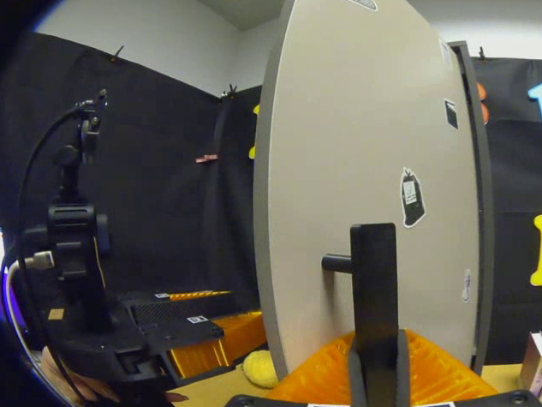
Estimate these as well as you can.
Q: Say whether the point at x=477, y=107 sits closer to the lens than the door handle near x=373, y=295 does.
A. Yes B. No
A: B
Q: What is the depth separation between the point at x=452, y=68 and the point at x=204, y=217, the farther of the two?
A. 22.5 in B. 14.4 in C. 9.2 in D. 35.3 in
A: D
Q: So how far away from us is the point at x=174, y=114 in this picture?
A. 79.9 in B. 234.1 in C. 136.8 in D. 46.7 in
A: D
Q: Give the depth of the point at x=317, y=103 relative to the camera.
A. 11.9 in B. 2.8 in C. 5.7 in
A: C
